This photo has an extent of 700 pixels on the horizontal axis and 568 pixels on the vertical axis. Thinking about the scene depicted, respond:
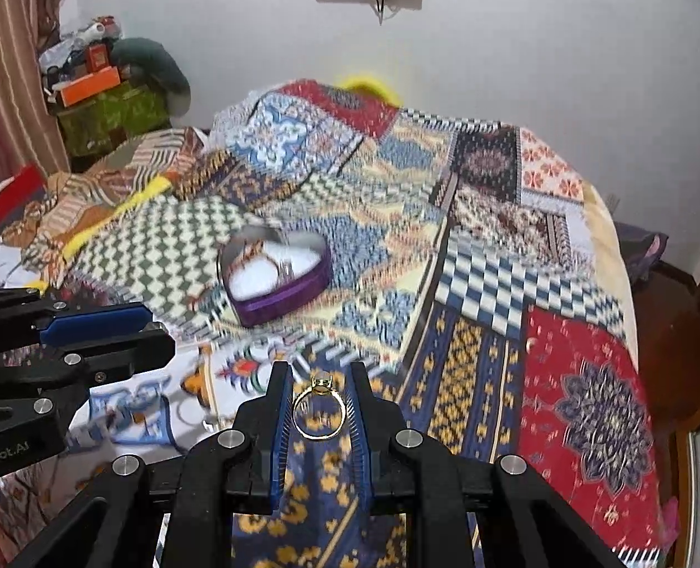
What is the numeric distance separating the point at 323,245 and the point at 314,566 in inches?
9.46

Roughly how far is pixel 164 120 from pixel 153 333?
1806 mm

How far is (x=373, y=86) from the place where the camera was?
1.236 metres

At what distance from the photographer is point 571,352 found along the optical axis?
0.244 m

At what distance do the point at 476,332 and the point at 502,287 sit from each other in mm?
61

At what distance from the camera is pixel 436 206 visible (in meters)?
0.402

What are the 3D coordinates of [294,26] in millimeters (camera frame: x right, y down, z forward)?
(-193, -1059, 1105)

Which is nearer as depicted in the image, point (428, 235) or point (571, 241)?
point (428, 235)

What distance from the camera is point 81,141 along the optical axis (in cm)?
117.5

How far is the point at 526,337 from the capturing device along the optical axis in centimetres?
25.6

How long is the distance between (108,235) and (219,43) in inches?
53.39

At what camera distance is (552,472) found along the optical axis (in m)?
0.164

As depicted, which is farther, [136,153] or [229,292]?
[136,153]

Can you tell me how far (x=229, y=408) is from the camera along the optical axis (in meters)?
0.186

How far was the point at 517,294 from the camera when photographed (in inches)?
11.28

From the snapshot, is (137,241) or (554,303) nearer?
(554,303)

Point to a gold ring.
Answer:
[319, 413]

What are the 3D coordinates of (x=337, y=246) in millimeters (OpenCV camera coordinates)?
(-12, -37, 336)
